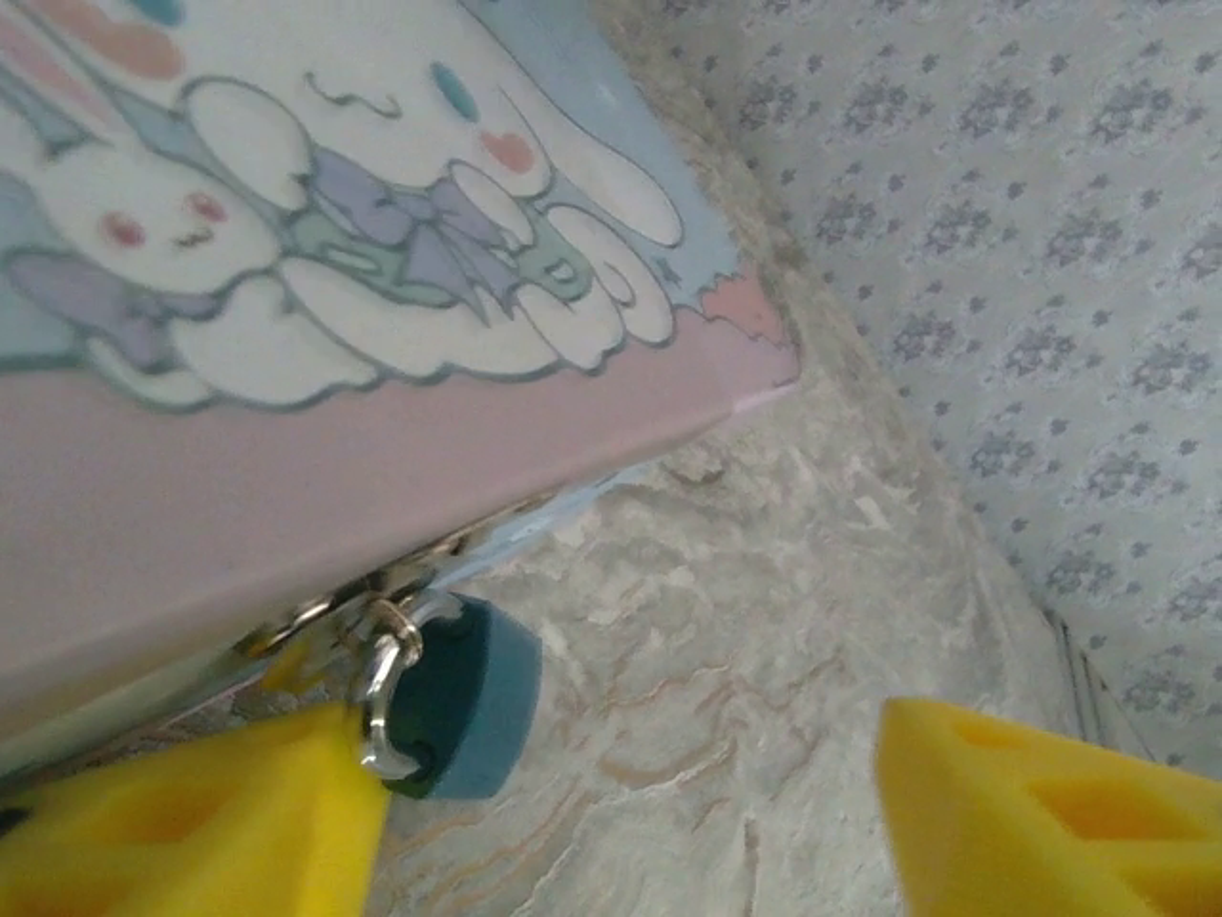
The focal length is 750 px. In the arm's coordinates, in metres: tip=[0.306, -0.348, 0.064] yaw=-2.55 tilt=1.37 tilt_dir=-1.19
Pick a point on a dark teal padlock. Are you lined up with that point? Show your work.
Dark teal padlock: at (461, 715)
Where the gripper would land, going straight down: (409, 842)
Error right in the picture ≈ -0.023 m, after correcting for the viewing angle (in raw pixels, the point is right of the landing spot)
Error up in the picture ≈ -0.004 m
Picture right, in the arm's axes = (cos(yaw), sin(yaw)) = (cos(-2.55), sin(-2.55)) = (-0.830, -0.558)
Picture up, in the arm's axes = (-sin(yaw), cos(yaw)) = (0.558, -0.830)
Move = error right × picture right + error up × picture up = -0.023 × (-0.830, -0.558) + (-0.004) × (0.558, -0.830) = (0.017, 0.016) m
Goal = tip + move = (0.306, -0.348) + (0.017, 0.016) = (0.323, -0.332) m
Distance to move = √(0.017² + 0.016²) = 0.023 m
Lined up (within 0.02 m)? 0.023 ≥ 0.02, so no
